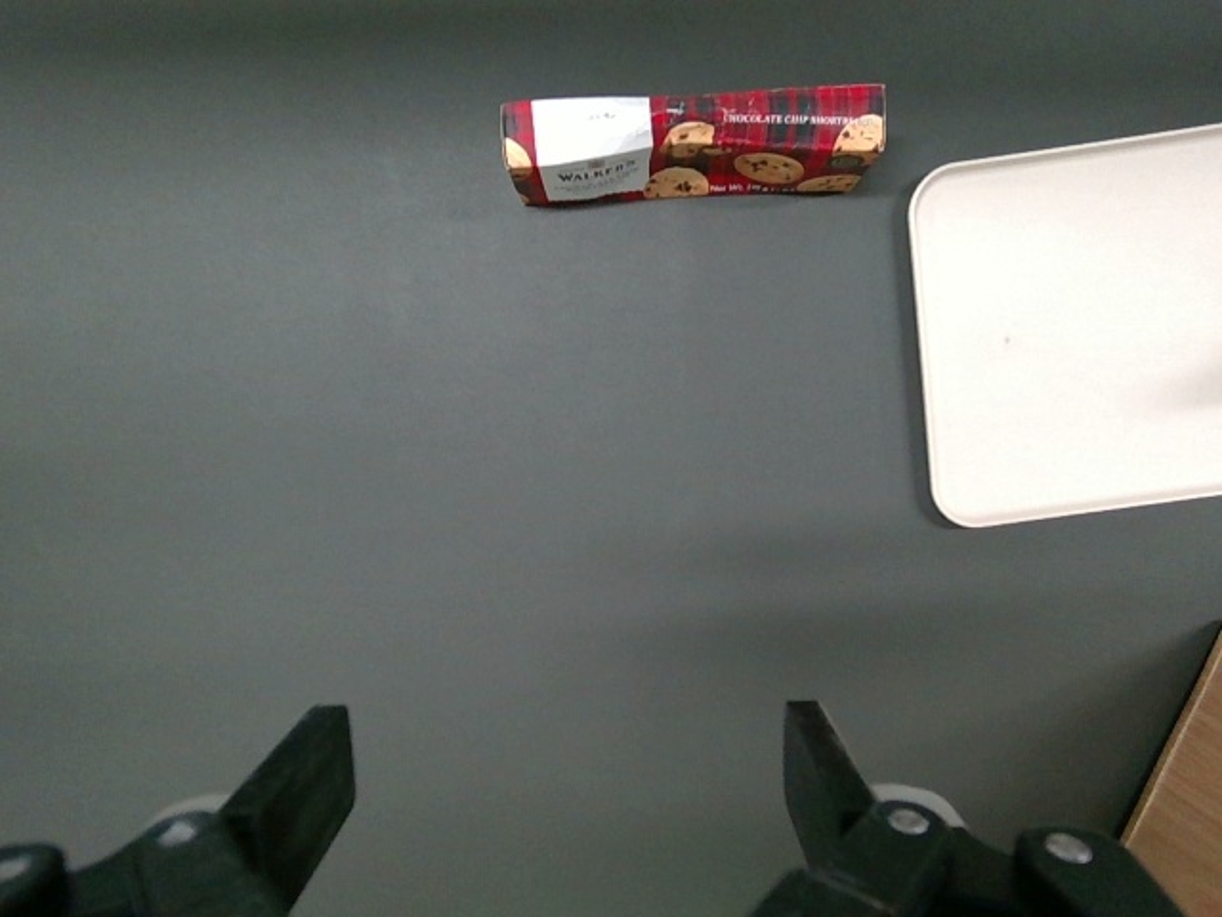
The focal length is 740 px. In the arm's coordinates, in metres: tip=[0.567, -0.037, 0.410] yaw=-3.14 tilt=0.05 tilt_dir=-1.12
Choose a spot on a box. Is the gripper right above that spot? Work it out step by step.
Box: at (695, 148)
Where the gripper would land: (609, 475)
Error right in the image ≈ 0.058 m
Error up in the image ≈ 0.218 m
Image right, in the arm's axes = (cos(yaw), sin(yaw)) = (cos(-3.14), sin(-3.14)) = (-1.000, -0.002)
Image up, in the arm's axes = (-sin(yaw), cos(yaw)) = (0.002, -1.000)
Move = error right · image right + error up · image up = 0.058 · (-1.000, -0.002) + 0.218 · (0.002, -1.000) = (-0.058, -0.218) m
Goal = tip + move = (0.567, -0.037) + (-0.058, -0.218) = (0.509, -0.255) m
Length of the move = √((-0.058)² + (-0.218)²) = 0.226 m
Lined up (within 0.02 m)? 0.226 ≥ 0.02, so no
